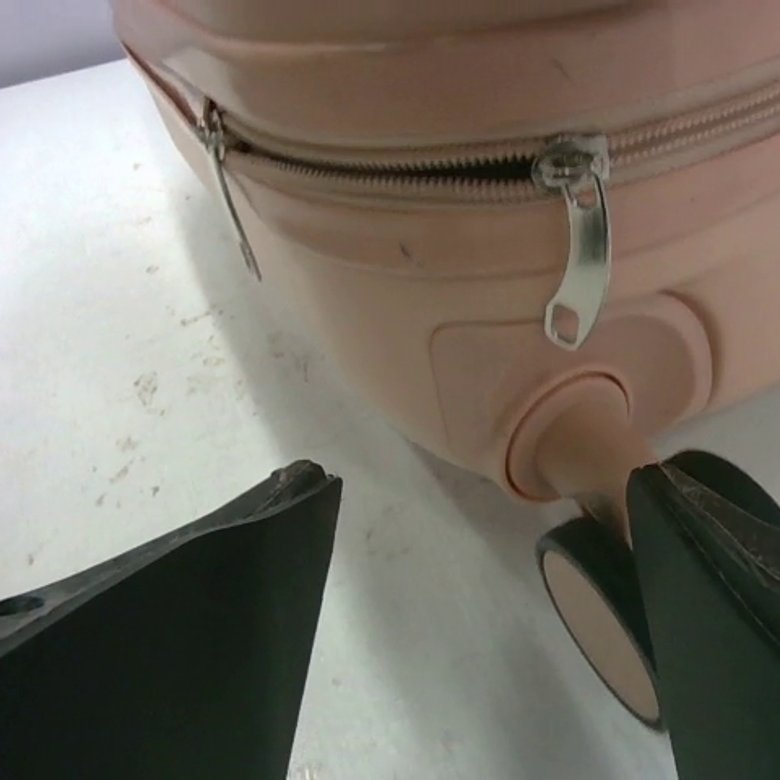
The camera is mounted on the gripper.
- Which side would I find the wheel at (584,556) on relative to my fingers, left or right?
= right
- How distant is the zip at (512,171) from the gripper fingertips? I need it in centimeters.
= 6.2
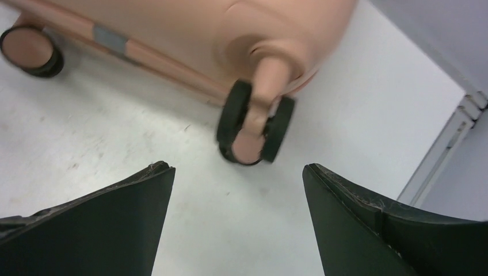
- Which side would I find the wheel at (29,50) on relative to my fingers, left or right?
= left
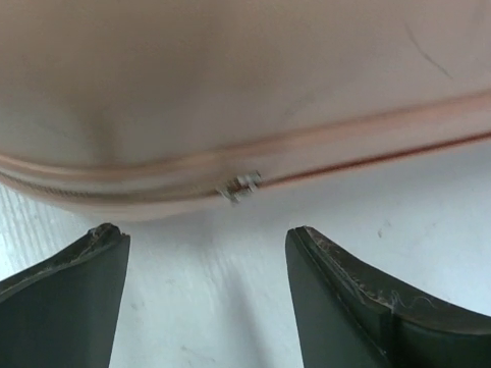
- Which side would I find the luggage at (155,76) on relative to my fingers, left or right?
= left
